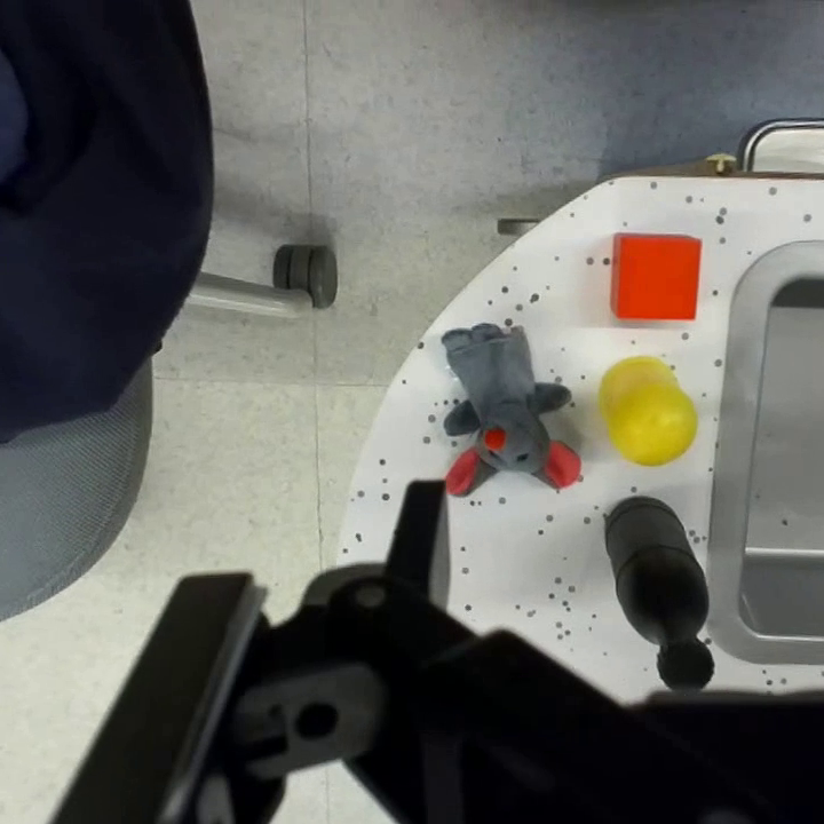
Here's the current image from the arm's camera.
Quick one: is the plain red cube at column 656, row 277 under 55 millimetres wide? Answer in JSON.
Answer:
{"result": true}
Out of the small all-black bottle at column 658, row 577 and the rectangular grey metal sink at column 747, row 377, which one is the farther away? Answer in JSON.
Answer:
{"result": "rectangular grey metal sink"}
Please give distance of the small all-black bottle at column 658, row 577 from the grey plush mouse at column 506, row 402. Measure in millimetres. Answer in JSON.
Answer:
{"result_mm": 85}
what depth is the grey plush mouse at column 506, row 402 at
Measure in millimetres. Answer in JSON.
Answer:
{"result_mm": 315}
